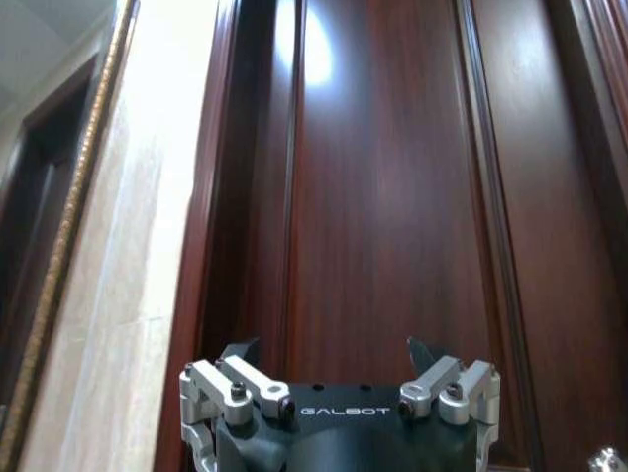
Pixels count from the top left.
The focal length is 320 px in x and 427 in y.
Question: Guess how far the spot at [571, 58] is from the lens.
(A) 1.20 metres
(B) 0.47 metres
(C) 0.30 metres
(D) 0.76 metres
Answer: (B) 0.47 metres

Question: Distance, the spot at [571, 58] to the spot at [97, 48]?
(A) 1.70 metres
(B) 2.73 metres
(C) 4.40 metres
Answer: (A) 1.70 metres

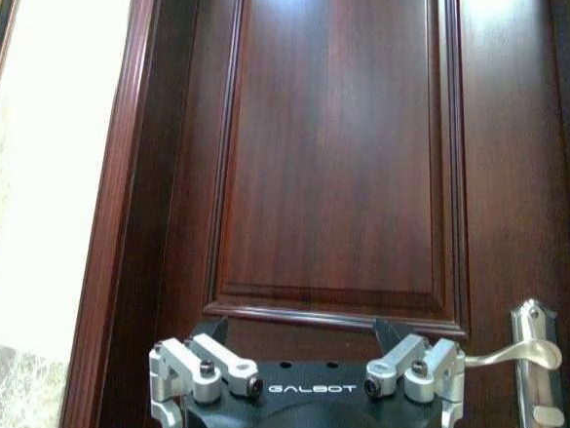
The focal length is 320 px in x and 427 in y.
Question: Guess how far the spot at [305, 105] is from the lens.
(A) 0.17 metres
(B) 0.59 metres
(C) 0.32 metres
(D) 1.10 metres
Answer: (B) 0.59 metres

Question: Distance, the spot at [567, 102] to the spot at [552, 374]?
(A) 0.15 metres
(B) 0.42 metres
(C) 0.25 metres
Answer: (C) 0.25 metres

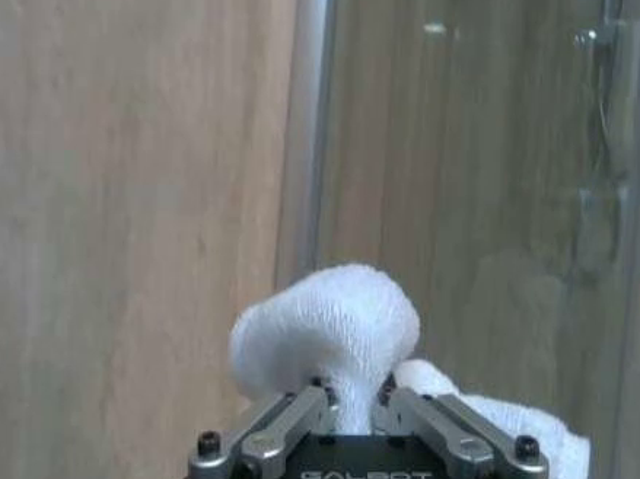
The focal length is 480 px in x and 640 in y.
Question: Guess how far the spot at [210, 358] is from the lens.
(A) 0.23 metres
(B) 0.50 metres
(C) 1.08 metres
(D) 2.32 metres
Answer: (B) 0.50 metres

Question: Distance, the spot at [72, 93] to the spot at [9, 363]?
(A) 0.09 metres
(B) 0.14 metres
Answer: (B) 0.14 metres

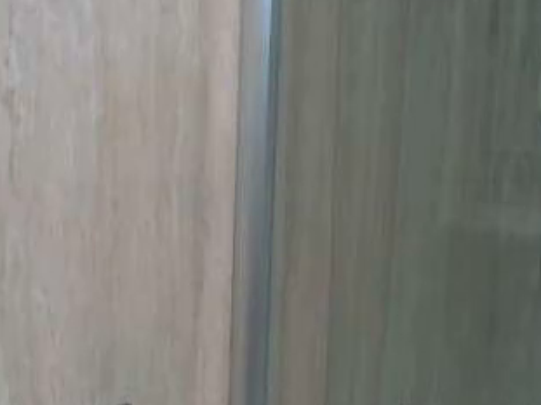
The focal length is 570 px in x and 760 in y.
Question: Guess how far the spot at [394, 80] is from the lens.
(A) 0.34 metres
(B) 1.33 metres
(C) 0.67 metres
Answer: (C) 0.67 metres

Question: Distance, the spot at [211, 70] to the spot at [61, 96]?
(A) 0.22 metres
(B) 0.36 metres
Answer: (A) 0.22 metres

